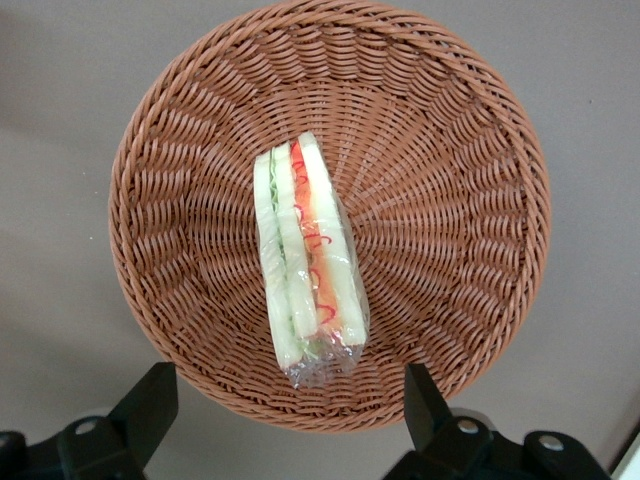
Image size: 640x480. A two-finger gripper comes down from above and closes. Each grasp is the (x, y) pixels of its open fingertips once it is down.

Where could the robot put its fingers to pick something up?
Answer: [[248, 295], [373, 271]]

